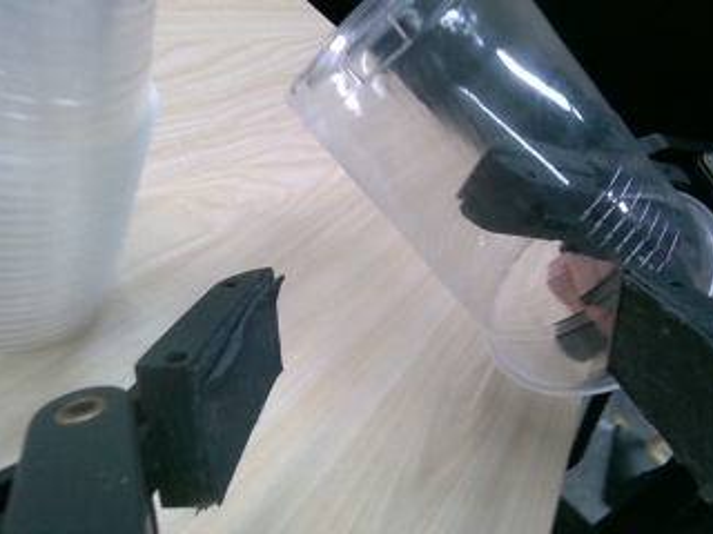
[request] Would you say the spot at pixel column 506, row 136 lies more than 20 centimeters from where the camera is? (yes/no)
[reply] no
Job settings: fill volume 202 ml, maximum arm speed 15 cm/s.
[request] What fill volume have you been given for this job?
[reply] 202 ml
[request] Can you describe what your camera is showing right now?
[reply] A clear plastic cup is tilted at the upper right above a pale wood-grained table, with a stack of translucent cups on the left and dark gripper jaws in the foreground.
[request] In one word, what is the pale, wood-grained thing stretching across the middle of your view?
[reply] Table
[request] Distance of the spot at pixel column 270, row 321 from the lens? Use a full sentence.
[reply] Seen from the camera, the spot at pixel column 270, row 321 lies at a depth of 9.6 centimeters.
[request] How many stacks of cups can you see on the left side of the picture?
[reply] One
